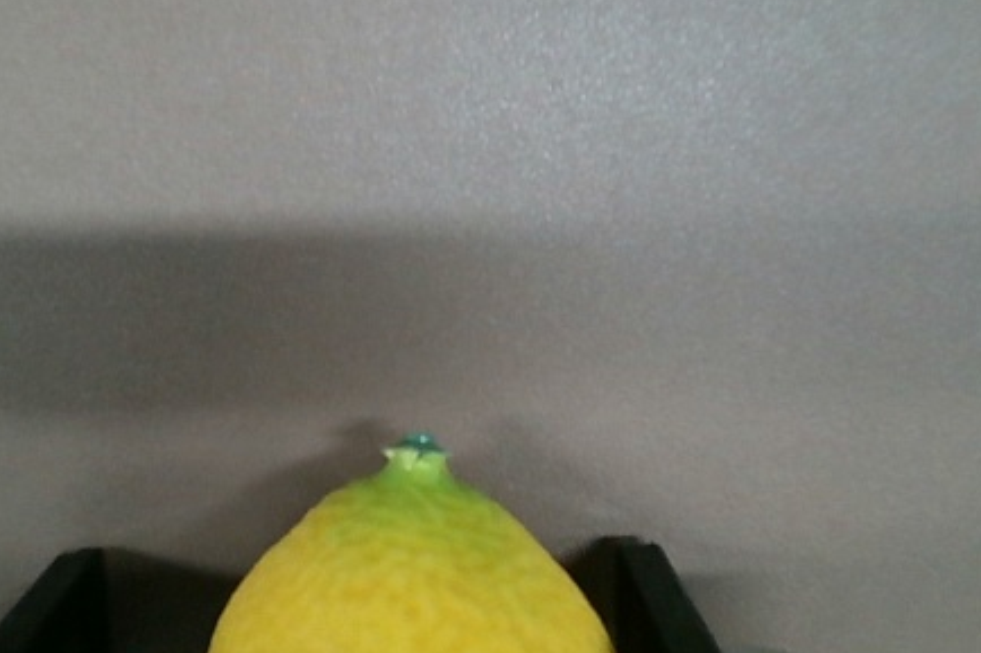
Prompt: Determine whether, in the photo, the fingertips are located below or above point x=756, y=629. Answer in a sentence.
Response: The fingertips appear above point x=756, y=629 in the photo.

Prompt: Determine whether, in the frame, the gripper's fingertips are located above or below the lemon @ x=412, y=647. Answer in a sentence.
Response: In the frame, the gripper's fingertips are above the lemon @ x=412, y=647.

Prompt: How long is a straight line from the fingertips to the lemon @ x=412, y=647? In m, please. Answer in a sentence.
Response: The separation between the fingertips and the lemon @ x=412, y=647 measures 0.062 m.

